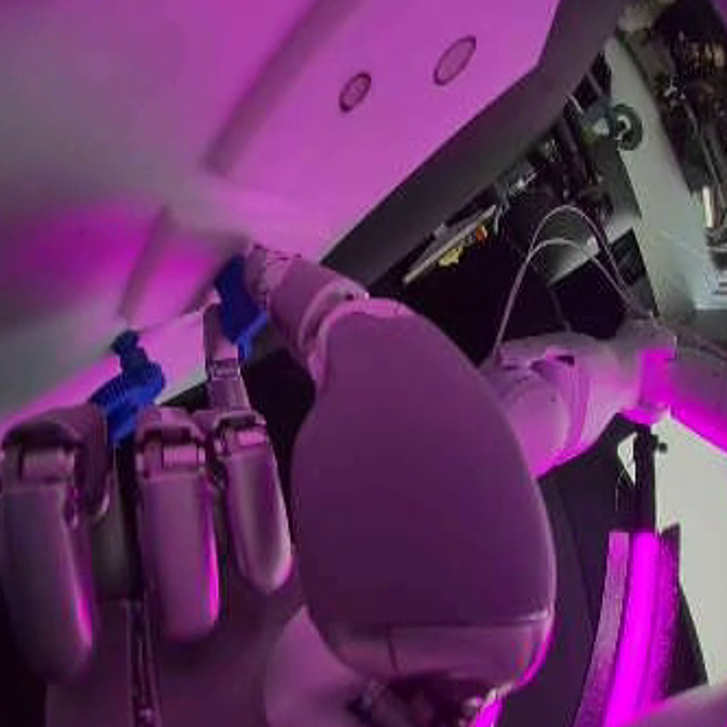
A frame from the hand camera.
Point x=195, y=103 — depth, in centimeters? 5.2 centimeters.
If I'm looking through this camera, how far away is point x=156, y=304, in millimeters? The camera is 101 millimeters from point x=156, y=304.
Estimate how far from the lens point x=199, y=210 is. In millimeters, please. Depth: 82 millimeters.
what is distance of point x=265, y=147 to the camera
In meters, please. Point x=265, y=147 sits about 0.078 meters away.
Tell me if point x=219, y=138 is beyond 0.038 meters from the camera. Yep.
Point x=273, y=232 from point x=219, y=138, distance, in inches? About 2.5 inches.
